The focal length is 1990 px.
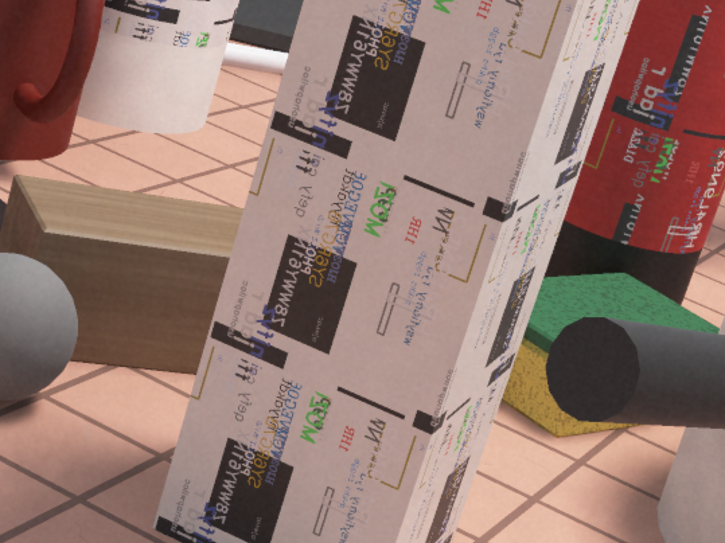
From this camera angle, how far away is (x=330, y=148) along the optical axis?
1.610ft

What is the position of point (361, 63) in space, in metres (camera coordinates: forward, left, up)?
(0.483, 0.000, 0.050)

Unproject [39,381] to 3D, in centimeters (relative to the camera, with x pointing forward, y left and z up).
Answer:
(56.6, 9.2, -3.1)

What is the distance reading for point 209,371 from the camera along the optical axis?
0.517 metres

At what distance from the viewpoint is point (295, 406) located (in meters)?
0.510

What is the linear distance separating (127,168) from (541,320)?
207 mm

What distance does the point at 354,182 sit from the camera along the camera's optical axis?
490 mm

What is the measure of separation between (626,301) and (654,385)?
0.326m

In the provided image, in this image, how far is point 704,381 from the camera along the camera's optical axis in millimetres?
426

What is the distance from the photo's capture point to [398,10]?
476 millimetres

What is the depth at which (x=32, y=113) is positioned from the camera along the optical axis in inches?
29.62

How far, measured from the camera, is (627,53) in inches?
29.56

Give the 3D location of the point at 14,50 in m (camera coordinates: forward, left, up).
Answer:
(0.756, 0.132, 0.084)

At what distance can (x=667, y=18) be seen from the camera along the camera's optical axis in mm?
741
